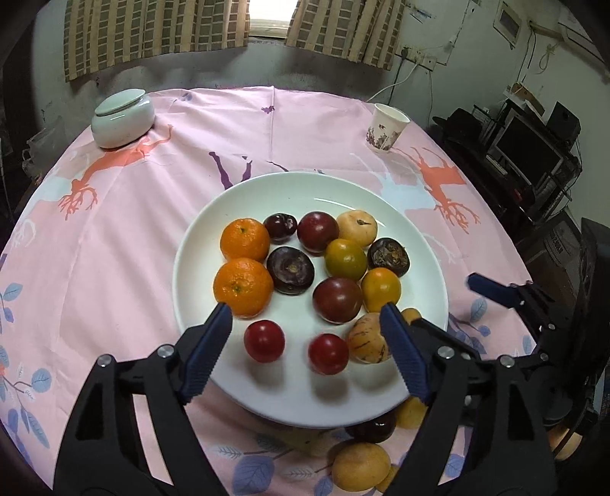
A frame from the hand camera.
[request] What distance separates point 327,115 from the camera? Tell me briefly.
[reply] Looks like 466 millimeters.
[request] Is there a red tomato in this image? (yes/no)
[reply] yes
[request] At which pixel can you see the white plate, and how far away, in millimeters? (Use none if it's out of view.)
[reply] 267,190, 251 millimeters
